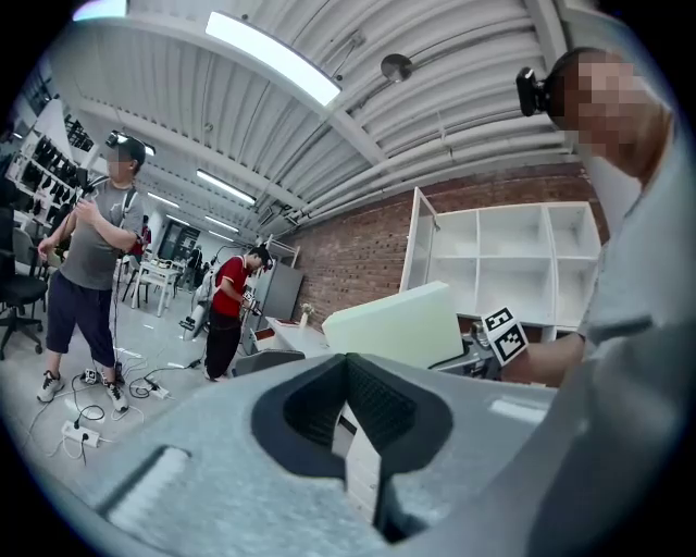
Q1. Guess how far the file box at pixel x=397, y=326 is from the lens. (in metres) A rough figure will do. Answer in a sentence.
A1. Measured from the camera, the file box at pixel x=397, y=326 is 0.3 meters away.

Q2. Could you estimate how far the point at x=291, y=178 is from the camera, in metres? A rough figure will do. Tell me briefly.
A2. The point at x=291, y=178 is at a depth of 2.4 meters.

Q3. Identify the one closer to the camera: the point at x=443, y=300 or the point at x=357, y=182. Answer in a sentence.
A3. Of the two, the point at x=443, y=300 and the point at x=357, y=182, the one nearest the camera is the point at x=443, y=300.

